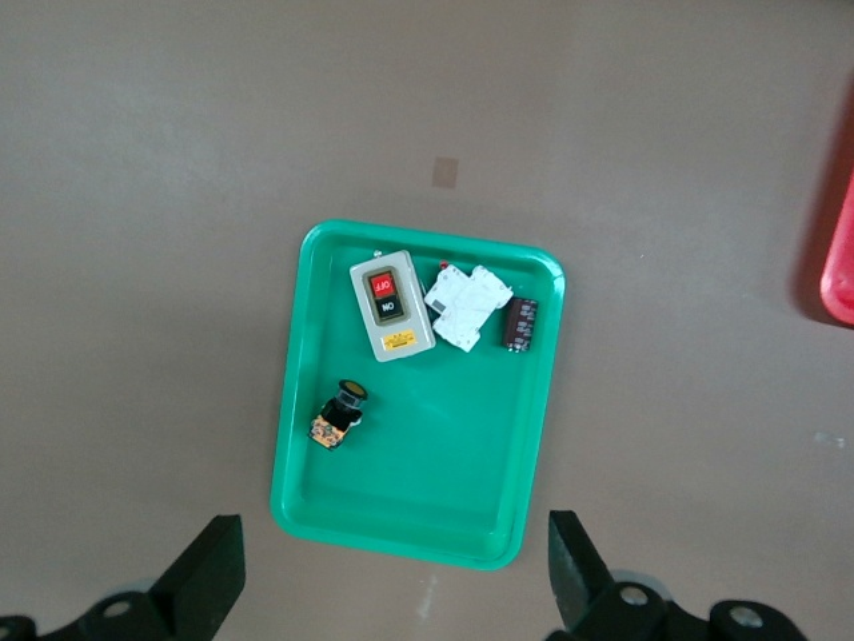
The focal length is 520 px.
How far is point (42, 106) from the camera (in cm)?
54.3
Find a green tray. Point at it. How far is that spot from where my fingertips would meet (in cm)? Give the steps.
Where the fingertips would meet: at (398, 521), depth ≈ 16.4 cm
Green tray: at (429, 481), depth ≈ 55.0 cm
Forward = object depth − fingertip depth = 55.0 − 16.4 = 38.6 cm
Right of the fingertips ≈ 0.8 cm
Down from the fingertips ≈ 10.3 cm
Distance = √(forward² + right² + down²) = √(38.6² + 0.8² + 10.3²) = 40.0 cm
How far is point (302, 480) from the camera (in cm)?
55.8
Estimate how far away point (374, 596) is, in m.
0.569
